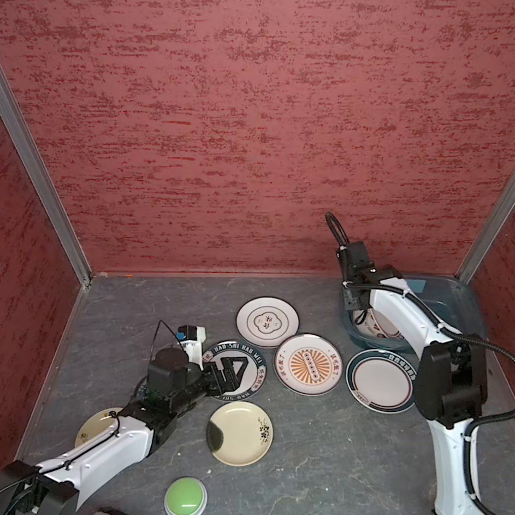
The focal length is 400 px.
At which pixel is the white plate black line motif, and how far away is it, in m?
(267, 320), 1.126 m
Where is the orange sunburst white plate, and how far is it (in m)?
(305, 362), 1.036 m
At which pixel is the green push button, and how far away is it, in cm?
(185, 498), 80.1 cm
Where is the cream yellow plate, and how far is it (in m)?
(248, 431), 0.917 m
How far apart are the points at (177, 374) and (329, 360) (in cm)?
49.4
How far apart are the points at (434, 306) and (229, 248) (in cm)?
63.7
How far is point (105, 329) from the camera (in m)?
1.113
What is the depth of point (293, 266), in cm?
126.0
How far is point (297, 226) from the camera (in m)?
1.133
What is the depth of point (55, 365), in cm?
108.6
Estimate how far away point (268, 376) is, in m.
1.001
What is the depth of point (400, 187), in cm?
104.1
